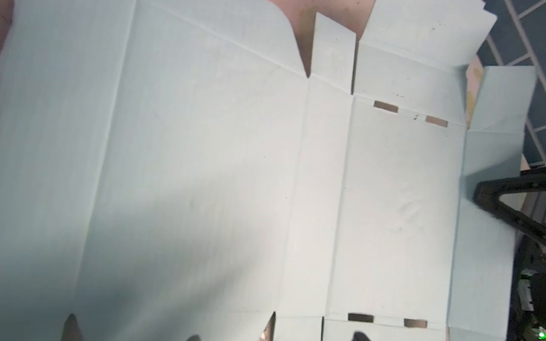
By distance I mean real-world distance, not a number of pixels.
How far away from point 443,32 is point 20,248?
0.995 feet

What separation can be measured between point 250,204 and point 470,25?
0.223 m

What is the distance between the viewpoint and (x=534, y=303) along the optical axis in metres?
0.297

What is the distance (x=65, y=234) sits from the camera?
12.1 centimetres

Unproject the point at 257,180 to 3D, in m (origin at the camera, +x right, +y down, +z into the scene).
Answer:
(-0.010, 0.007, 0.169)

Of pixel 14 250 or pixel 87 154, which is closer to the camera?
pixel 14 250

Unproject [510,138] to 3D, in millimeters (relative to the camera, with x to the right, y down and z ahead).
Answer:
(189, -23, 210)

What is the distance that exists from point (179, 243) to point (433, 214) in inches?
7.62

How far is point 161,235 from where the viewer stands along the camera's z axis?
0.457 ft

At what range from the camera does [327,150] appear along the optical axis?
197 mm

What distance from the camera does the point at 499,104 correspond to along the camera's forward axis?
0.215 meters

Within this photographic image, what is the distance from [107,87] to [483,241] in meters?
0.281

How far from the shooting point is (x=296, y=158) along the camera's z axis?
0.186 meters

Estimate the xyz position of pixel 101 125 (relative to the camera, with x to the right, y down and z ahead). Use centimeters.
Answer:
(-8.9, -2.1, 13.9)

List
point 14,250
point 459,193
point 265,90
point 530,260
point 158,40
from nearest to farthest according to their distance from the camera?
point 14,250 → point 158,40 → point 265,90 → point 459,193 → point 530,260

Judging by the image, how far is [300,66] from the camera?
0.203m

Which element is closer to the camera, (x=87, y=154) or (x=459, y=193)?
(x=87, y=154)

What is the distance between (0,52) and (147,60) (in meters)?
0.063

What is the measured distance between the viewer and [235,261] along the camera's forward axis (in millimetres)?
153

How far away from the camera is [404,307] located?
192 millimetres

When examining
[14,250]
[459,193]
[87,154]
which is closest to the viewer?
[14,250]

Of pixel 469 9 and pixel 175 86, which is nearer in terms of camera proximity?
pixel 175 86

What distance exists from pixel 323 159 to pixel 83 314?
0.162m
